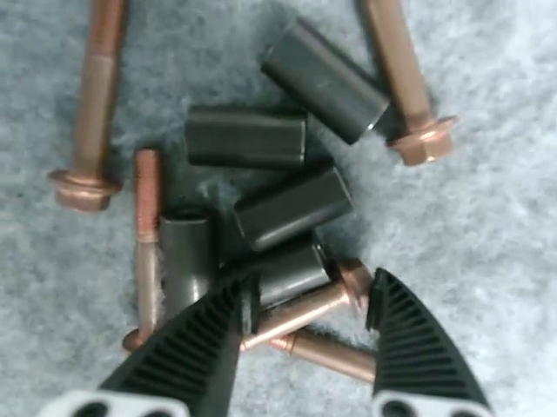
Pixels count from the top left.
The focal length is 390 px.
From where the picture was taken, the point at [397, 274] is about 5.6 inches away.
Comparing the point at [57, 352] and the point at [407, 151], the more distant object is the point at [57, 352].
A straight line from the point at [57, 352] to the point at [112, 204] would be 2.6 inches long.
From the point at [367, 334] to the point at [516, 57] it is 4.1 inches.
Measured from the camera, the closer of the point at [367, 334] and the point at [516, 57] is the point at [516, 57].
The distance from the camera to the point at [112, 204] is 5.4 inches.
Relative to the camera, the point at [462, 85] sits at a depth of 4.9 inches.
